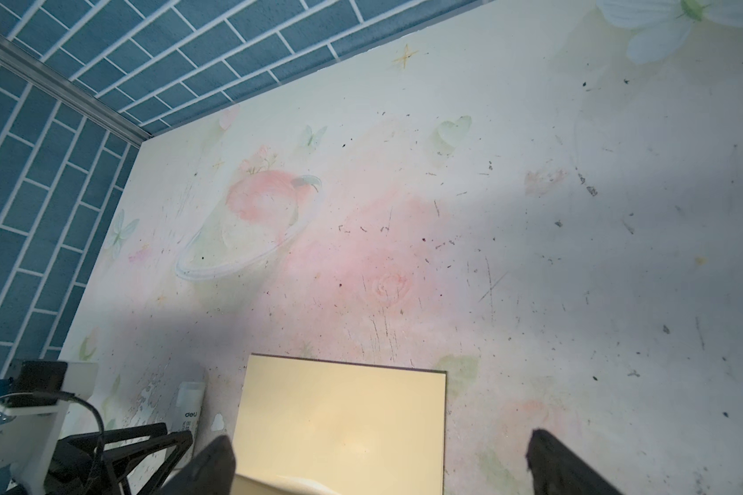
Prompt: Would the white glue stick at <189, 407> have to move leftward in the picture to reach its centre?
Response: no

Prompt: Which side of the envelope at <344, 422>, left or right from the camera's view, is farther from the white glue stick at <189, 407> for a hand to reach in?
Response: right

